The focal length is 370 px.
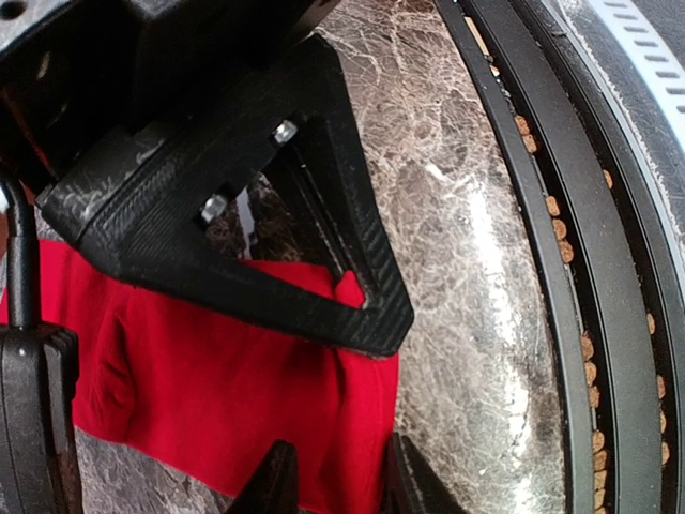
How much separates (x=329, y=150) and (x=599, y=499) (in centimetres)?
14.2

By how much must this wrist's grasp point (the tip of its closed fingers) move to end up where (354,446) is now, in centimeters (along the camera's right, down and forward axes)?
(0.4, 0.0, 0.2)

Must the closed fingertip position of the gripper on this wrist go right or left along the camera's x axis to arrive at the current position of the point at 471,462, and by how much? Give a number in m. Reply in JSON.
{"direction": "right", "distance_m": 0.040}

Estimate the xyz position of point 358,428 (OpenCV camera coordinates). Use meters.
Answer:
(0.007, 0.047, 0.094)

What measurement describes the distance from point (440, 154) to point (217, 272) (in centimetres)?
9.5

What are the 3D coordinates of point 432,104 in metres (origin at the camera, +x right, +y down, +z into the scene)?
(0.039, -0.060, 0.133)

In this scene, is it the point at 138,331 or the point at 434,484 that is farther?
the point at 138,331

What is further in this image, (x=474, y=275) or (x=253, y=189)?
(x=253, y=189)

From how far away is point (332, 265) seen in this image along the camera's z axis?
0.102m

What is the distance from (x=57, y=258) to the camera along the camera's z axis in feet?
0.463

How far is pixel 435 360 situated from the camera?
0.107m

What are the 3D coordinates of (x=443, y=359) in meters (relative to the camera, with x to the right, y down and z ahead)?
(0.034, 0.031, 0.106)

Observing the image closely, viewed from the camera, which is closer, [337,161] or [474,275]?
[337,161]

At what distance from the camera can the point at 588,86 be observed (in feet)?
0.398

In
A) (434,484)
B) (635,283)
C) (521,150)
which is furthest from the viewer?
(521,150)

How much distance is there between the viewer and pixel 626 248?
10.2cm

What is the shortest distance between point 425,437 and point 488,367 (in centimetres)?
2.9

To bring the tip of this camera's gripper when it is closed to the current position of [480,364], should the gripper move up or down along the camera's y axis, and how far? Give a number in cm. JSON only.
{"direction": "up", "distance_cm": 1.9}

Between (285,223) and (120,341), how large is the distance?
0.079 m

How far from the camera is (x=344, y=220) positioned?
0.290 feet

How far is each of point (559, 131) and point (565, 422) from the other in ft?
0.346

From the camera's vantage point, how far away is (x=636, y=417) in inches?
3.37

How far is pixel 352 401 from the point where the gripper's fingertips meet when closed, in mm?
14

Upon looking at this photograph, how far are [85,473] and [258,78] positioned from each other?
0.169m

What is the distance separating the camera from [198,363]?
0.114 meters

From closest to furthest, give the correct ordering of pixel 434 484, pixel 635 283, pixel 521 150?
pixel 434 484 → pixel 635 283 → pixel 521 150

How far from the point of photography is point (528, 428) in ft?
0.310
